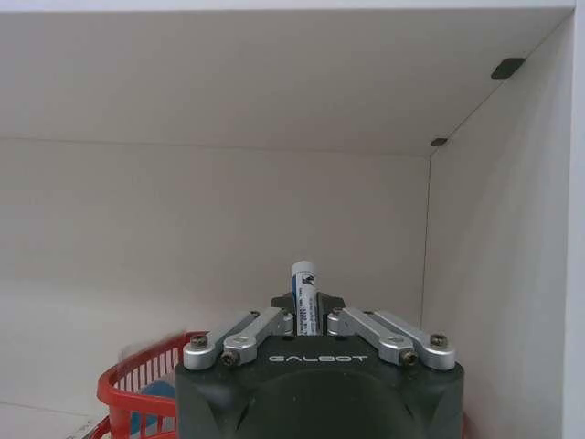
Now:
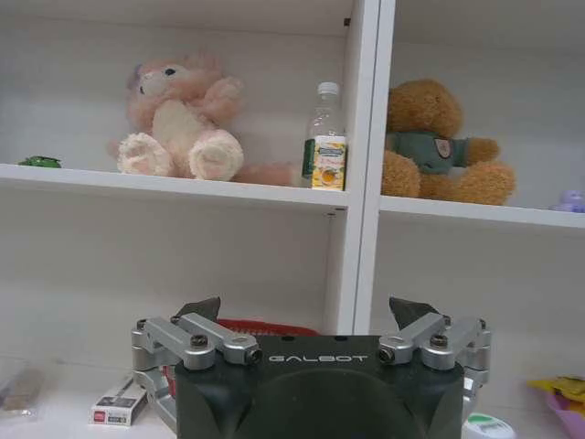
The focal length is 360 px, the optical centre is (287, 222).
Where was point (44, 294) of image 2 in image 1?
out of view
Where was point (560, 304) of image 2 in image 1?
out of view
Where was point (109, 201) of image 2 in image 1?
[73, 147]
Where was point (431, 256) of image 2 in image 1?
out of view
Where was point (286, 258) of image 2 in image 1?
[354, 231]
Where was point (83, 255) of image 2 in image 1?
[32, 231]
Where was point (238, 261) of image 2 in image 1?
[270, 236]
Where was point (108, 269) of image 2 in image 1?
[67, 252]
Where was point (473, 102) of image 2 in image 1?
out of view
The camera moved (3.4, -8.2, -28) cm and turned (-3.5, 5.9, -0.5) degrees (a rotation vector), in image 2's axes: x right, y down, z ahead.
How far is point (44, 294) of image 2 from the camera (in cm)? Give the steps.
Same point in image 1: out of view, so can't triangulate
Depth by eye ~ 68.7 cm
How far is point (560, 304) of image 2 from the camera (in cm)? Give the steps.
Same point in image 1: out of view, so can't triangulate
Depth by eye ~ 65.8 cm
